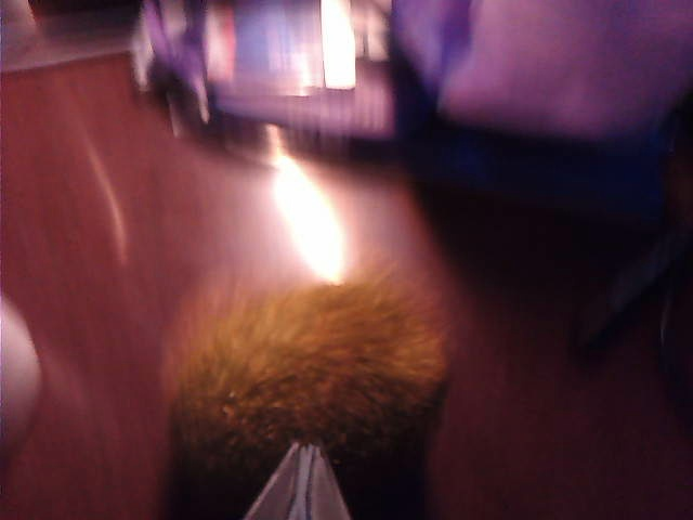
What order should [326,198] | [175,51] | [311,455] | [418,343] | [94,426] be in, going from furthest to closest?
[175,51] → [326,198] → [418,343] → [94,426] → [311,455]

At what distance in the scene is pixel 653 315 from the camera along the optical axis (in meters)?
0.182

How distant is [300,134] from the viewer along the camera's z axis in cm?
21.3

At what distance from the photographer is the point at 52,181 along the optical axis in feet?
0.622

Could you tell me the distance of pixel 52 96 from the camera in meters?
0.217

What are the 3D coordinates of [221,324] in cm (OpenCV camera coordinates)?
(-4.3, 2.2, 16.2)

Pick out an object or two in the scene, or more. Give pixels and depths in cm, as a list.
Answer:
- kiwi (312, 369): 15.6 cm

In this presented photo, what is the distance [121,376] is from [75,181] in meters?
0.086

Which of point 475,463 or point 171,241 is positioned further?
point 171,241

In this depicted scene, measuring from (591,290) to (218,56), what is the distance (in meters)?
0.191

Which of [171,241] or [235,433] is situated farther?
[171,241]

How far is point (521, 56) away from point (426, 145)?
0.186ft

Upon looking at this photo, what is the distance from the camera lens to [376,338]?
0.540 ft

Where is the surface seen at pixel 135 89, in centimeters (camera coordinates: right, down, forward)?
(-9.8, -7.7, 22.5)

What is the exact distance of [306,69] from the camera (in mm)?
232

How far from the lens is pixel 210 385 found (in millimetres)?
150

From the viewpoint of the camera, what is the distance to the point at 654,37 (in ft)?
0.538

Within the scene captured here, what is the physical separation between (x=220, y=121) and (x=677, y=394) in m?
0.203
